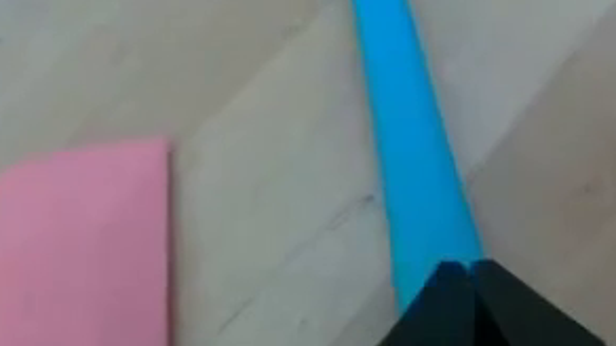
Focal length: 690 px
[request] Which one is more in the foreground, the spot at (589, 313) or the spot at (311, 83)?
[reply] the spot at (589, 313)
[request] How far is it from the spot at (121, 176) over to the spot at (311, 83)?
[reply] 3.5 centimeters
[request] From the camera's point of view, is the spot at (241, 313) more than 22 centimeters away?
[reply] no
[request] What's the straight distance from the spot at (241, 313) over to the spot at (228, 298)?
[reply] 0.3 centimeters
[request] For this image, determine the depth of the spot at (95, 20).
[reply] 12.8 centimeters
